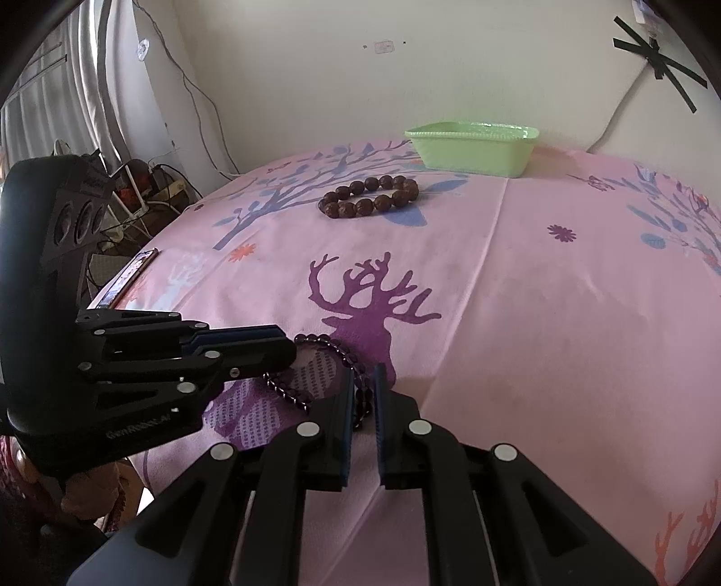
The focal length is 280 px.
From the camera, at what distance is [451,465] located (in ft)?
0.199

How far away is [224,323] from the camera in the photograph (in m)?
0.189

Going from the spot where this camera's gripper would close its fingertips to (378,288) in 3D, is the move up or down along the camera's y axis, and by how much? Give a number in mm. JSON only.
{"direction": "up", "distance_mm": 49}

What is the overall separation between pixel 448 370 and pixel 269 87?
69.7cm

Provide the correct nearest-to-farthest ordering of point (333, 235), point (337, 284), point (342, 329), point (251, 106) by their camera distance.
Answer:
point (342, 329) < point (337, 284) < point (333, 235) < point (251, 106)

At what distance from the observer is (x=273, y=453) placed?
0.217 feet

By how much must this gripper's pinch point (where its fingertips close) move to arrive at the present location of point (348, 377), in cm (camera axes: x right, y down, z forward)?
(-0.7, -0.8, -1.7)

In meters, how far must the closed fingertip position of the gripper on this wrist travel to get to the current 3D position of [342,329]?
0.040

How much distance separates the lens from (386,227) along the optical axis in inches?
8.98

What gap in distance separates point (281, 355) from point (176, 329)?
2.37 inches

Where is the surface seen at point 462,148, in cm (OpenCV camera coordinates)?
(11.8, -18.8, 27.2)

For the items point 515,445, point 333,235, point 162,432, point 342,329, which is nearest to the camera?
point 162,432

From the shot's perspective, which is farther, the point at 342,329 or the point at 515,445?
the point at 342,329

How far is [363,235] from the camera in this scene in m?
0.227

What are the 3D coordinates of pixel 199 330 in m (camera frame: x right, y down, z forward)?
(-0.087, 0.012, 0.130)

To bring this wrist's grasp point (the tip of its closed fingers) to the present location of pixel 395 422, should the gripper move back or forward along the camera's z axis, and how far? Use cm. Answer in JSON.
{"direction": "back", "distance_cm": 4.6}

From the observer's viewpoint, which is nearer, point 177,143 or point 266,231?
point 266,231

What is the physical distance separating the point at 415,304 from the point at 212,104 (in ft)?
2.739

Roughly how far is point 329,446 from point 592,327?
146 millimetres

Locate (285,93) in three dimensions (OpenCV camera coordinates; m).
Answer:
(-0.175, -0.488, 0.473)

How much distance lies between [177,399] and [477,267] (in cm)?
17.7

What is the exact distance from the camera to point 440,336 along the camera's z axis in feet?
0.456

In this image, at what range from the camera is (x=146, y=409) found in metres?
0.064

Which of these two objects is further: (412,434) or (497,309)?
(497,309)

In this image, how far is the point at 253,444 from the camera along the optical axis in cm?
11.9

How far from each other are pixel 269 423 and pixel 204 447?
46 mm

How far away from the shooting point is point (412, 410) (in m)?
0.089
